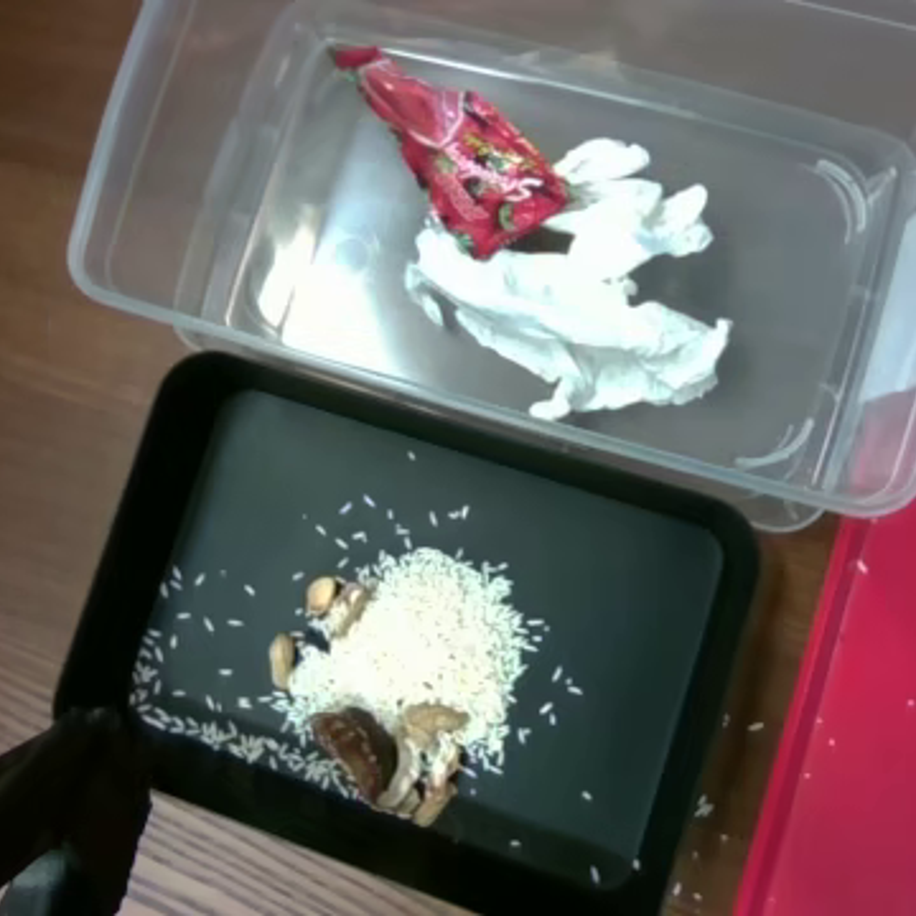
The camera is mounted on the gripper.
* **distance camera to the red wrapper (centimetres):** 36.4
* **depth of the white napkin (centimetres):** 35.2
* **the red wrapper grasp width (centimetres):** 4.7
